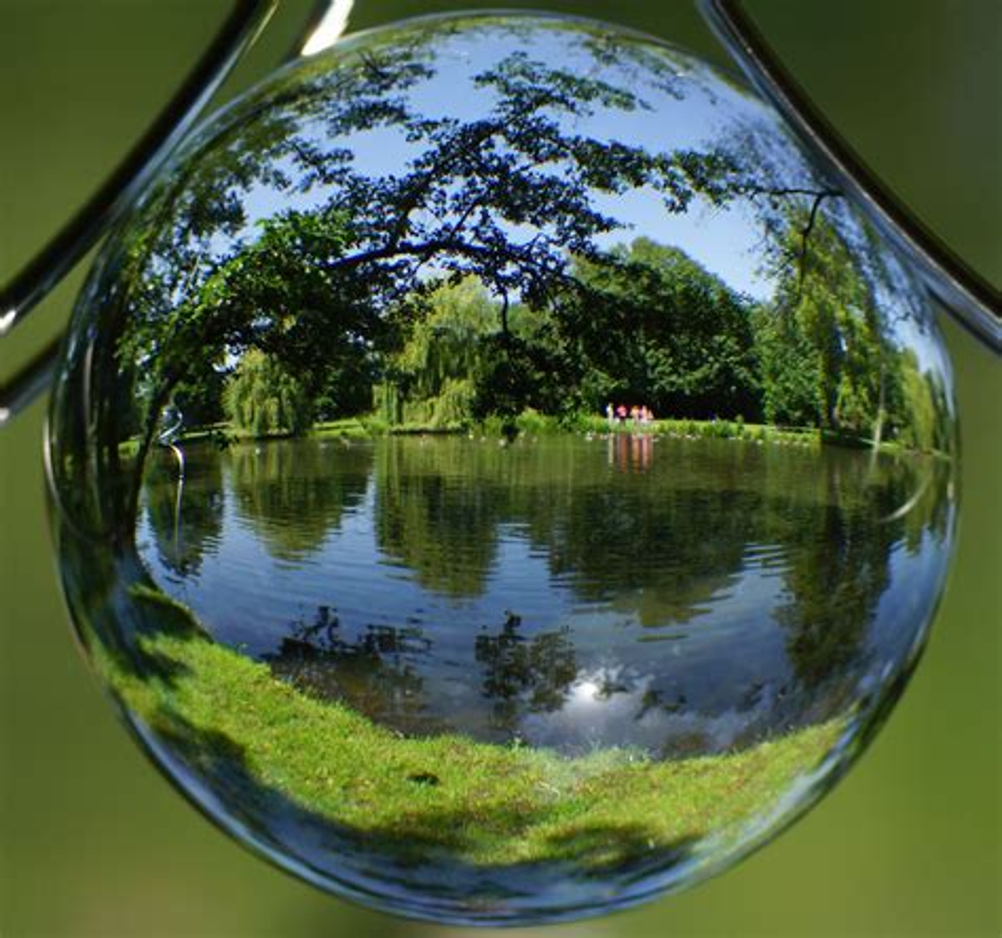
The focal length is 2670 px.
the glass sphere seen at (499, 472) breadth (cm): 7.9
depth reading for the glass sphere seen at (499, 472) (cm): 23.1
